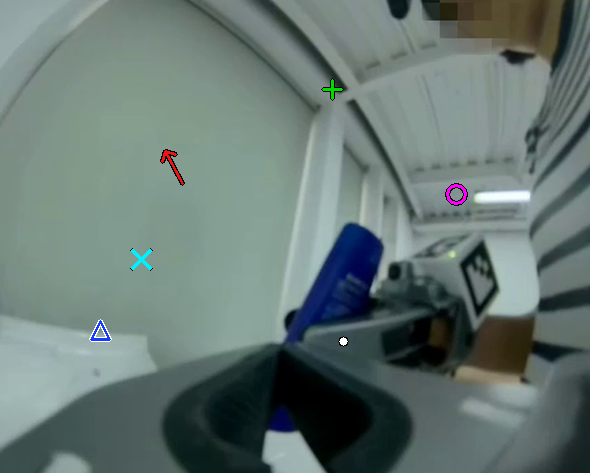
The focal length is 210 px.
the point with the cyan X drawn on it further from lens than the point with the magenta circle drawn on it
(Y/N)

N

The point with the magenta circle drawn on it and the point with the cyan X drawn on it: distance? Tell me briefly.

Just about 369.9 cm.

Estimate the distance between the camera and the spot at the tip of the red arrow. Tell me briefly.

About 72.5 cm.

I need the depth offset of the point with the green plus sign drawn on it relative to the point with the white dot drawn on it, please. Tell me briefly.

Estimated 133.7 cm.

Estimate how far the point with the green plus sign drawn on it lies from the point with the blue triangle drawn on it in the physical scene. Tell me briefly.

Approximately 205.3 cm.

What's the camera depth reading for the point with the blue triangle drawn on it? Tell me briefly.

50.2 cm, roughly.

